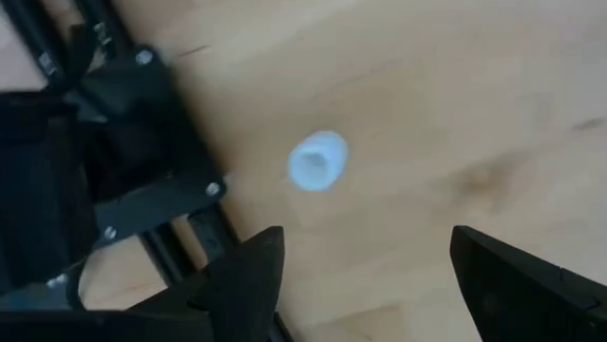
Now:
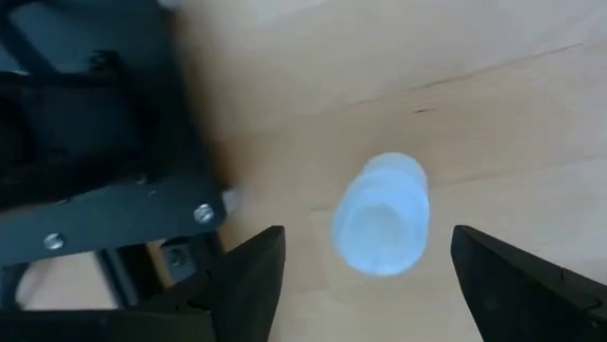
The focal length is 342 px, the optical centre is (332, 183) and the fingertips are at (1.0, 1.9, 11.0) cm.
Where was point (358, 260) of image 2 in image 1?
[313, 184]
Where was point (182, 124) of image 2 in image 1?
[190, 135]
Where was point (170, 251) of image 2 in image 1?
[194, 220]
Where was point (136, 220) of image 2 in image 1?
[166, 204]
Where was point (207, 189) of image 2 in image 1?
[212, 175]
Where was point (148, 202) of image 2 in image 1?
[174, 189]
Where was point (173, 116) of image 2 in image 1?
[184, 131]
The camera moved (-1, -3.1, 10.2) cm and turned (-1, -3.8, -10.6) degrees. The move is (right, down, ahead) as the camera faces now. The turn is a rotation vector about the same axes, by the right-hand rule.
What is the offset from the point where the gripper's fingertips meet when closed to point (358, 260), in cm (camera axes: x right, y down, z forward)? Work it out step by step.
Same point in image 1: (313, 184)
Lens distortion: small
With the camera's turn undone = (313, 184) rotated by (1, 3.8, 10.6) degrees = (336, 177)
Parallax in y = 177 - 260 = -83 px
Pixels from centre = 177 - 183 = -6 px
Depth = (focal length * move down - pixels from centre * move ahead) / parallax = (342 * (-3.1) - (-6) * 10.2) / (-83) = (-1060.2 - (-61.2)) / (-83) = -999 / (-83) = 12.0 cm
Right of the camera = (x - centre x) * depth / focal length = (358 - 332) * 12.0 / 342 = 0.9 cm
Down from the camera = (y - centre y) * depth / focal length = (260 - 183) * 12.0 / 342 = 2.7 cm
From the fingertips = (right, down, depth) - fingertips = (0.9, 2.7, 12.0) - (1.0, 1.9, 11.0) = (-0.1, 0.8, 1.0) cm
Is that point where the fingertips would close? maybe
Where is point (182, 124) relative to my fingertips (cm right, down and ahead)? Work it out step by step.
Same point in image 1: (190, 135)
Lens distortion: small
With the camera's turn undone = (190, 135) rotated by (1, 3.8, 10.6) degrees = (227, 107)
Parallax in x = 227 - 182 = 45 px
Pixels from centre = 227 - 332 = -105 px
Depth = (focal length * move right - pixels from centre * move ahead) / parallax = (342 * (-1) - (-105) * 10.2) / 45 = (-342 - (-1071)) / 45 = 729 / 45 = 16.2 cm
Right of the camera = (x - centre x) * depth / focal length = (182 - 332) * 16.2 / 342 = -7.1 cm
Down from the camera = (y - centre y) * depth / focal length = (124 - 183) * 16.2 / 342 = -2.8 cm
From the fingertips = (right, down, depth) - fingertips = (-7.1, -2.8, 16.2) - (1.0, 1.9, 11.0) = (-8.1, -4.7, 5.2) cm
Is that point where the fingertips would close? no
